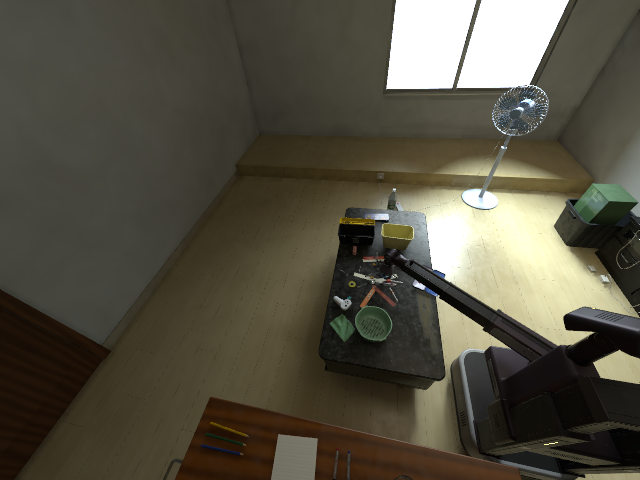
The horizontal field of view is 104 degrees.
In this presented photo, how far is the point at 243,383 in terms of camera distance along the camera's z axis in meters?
1.775

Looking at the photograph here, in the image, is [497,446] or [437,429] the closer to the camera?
[497,446]

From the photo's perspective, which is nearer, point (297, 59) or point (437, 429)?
point (437, 429)

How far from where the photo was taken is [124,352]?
78.26 inches

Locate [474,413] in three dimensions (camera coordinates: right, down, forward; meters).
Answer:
(0.836, 0.938, 1.366)

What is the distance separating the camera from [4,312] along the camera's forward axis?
4.551 feet

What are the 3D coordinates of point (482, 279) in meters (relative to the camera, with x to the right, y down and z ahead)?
(1.427, 0.347, 2.217)

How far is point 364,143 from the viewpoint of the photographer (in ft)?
12.276

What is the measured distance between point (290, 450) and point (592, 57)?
179.41 inches

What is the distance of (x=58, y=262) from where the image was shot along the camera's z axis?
162.6cm

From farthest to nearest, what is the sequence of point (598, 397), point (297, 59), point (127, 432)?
1. point (297, 59)
2. point (127, 432)
3. point (598, 397)

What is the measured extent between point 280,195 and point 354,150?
4.181 feet

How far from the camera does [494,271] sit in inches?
89.17

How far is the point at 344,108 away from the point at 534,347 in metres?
3.542

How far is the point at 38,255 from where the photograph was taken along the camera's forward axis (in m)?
1.524

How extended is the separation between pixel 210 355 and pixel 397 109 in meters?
3.687

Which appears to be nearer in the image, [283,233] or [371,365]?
[371,365]

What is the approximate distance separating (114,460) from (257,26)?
4.354 meters

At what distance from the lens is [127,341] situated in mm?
2049

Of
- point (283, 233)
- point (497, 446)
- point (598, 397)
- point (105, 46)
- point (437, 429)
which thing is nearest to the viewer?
point (598, 397)

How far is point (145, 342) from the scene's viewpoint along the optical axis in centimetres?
203.3

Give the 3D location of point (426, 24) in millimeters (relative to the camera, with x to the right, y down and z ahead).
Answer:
(1228, -2485, 2912)

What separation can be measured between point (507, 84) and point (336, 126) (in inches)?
87.49
